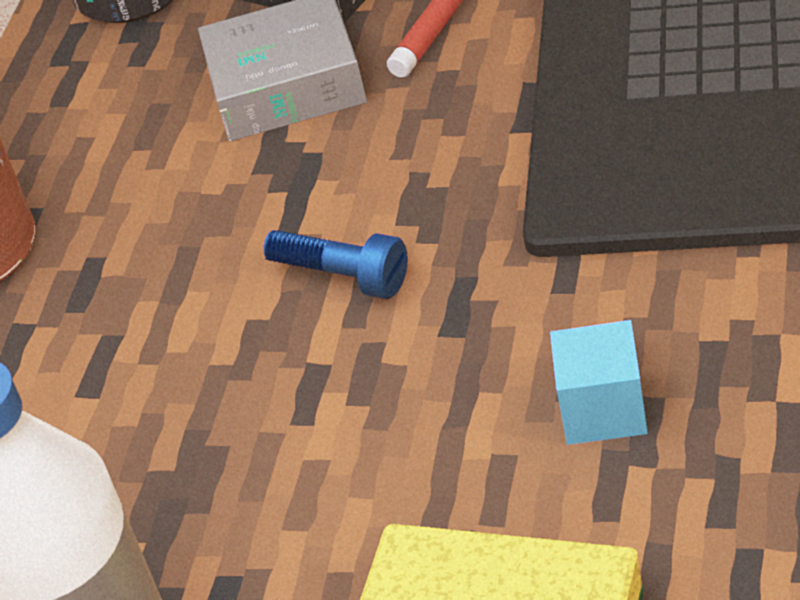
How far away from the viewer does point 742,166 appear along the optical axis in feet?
3.23

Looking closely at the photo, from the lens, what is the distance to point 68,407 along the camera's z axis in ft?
3.17

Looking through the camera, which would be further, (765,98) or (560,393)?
(765,98)

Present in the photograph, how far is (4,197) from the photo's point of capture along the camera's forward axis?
101.7 centimetres

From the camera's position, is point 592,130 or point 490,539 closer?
point 490,539

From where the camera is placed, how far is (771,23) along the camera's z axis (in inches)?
41.74

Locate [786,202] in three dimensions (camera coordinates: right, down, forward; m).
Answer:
(0.182, -0.046, 0.962)

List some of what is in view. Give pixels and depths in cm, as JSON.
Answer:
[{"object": "bolt", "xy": [345, 259], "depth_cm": 97.5}]

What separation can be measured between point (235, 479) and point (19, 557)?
0.686ft

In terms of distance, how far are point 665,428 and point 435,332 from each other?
0.417ft

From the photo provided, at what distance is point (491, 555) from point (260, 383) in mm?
180

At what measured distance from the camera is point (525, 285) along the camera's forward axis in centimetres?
97.1

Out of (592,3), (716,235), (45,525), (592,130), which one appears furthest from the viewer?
(592,3)

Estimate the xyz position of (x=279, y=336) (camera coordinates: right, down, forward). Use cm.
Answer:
(-5.8, 1.7, 97.6)

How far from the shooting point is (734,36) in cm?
105.8

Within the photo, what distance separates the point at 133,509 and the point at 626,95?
332mm

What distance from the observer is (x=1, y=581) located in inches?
28.38

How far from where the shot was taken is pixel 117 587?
74.8 centimetres
